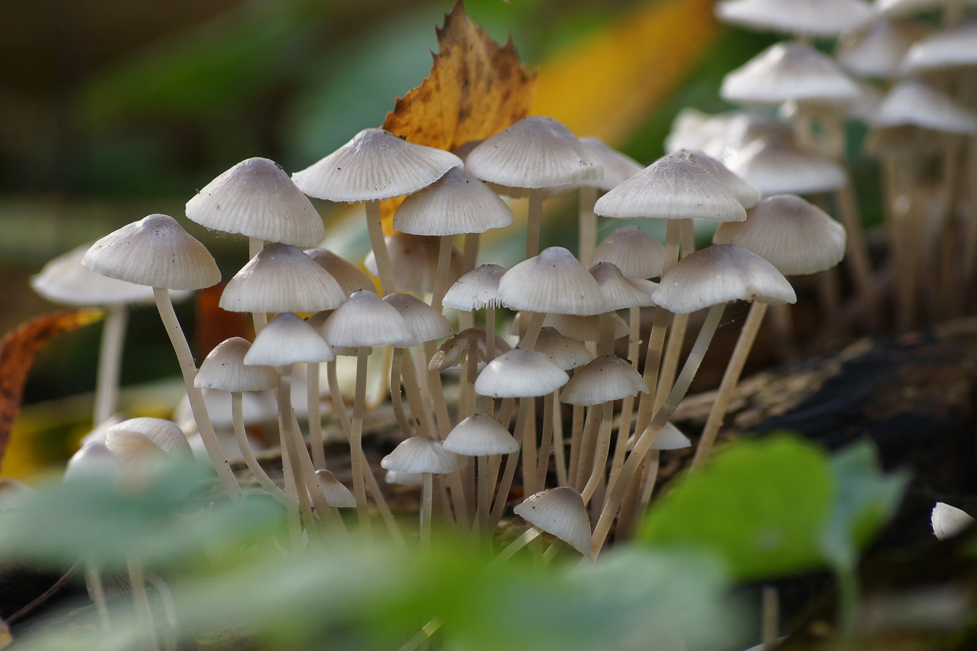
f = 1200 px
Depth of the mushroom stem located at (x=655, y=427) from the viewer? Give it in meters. Around 0.226 m.
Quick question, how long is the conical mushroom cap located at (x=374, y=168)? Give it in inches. It comes to about 1.2 in.
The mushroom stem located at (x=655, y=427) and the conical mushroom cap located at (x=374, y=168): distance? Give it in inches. Best guess: 2.8 in.
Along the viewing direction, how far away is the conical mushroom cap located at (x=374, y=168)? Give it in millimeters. Roughly 213 mm.
